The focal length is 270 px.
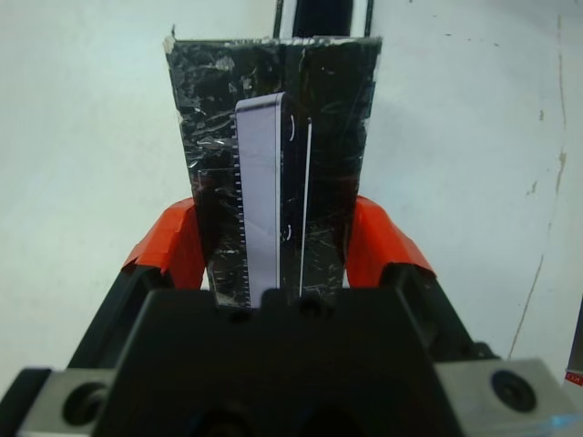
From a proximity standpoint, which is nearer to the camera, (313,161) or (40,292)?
(313,161)

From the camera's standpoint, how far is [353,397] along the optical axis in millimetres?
42

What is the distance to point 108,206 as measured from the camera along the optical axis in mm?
163

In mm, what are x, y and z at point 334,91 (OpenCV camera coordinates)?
(18, -42, 83)

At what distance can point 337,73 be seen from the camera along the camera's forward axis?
0.265 feet

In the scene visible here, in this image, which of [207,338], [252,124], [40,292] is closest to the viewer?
[207,338]

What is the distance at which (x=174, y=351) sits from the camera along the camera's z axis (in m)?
0.05

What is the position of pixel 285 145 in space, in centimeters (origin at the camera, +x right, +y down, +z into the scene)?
(0.4, -2.8, 9.1)

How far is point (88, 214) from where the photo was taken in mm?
162

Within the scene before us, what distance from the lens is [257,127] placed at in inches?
3.48

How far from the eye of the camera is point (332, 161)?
0.310 ft

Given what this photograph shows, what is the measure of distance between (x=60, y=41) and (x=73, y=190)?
0.293 ft

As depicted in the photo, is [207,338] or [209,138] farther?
[209,138]

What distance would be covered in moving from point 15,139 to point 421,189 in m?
0.25

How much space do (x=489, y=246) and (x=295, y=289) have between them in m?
0.16

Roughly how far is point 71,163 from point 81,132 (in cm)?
1.9

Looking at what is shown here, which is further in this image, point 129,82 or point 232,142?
point 129,82

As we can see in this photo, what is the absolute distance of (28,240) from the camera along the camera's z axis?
0.522ft

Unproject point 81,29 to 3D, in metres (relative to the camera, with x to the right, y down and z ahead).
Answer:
(-0.115, -0.119, 0.160)

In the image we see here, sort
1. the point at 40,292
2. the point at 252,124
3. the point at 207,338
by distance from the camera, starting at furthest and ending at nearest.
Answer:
the point at 40,292 → the point at 252,124 → the point at 207,338

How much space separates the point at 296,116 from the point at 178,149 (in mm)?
104

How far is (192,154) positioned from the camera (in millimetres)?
94

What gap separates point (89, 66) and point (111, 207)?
0.09 metres
